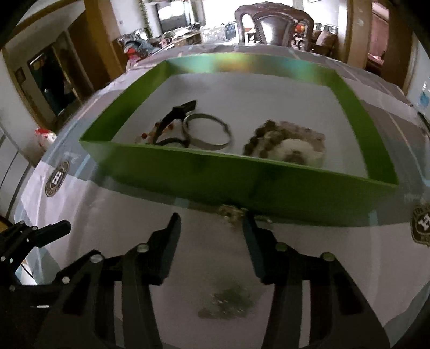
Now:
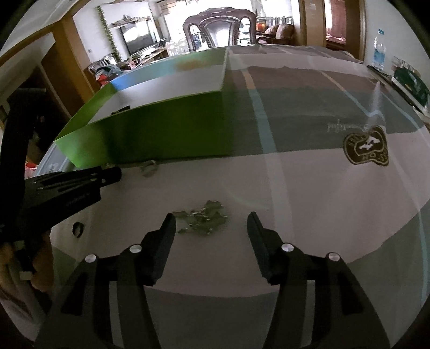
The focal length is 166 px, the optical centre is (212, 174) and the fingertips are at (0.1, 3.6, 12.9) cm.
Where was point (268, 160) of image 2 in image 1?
[372, 233]
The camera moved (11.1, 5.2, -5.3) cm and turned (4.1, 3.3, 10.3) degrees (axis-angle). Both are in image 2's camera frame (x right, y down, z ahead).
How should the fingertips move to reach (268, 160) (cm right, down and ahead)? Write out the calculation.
In image 1: (372, 233)
Lens distortion: too large to triangulate
Estimated depth: about 15.7 cm
Right of the camera: about 5.5 cm
Down from the camera: about -1.4 cm
Offset = (right, down, depth) - fingertips = (5.5, -1.4, 15.7) - (0.1, 3.6, 12.9) = (5.4, -5.0, 2.8) cm
Would the fingertips close on that exact spot? no
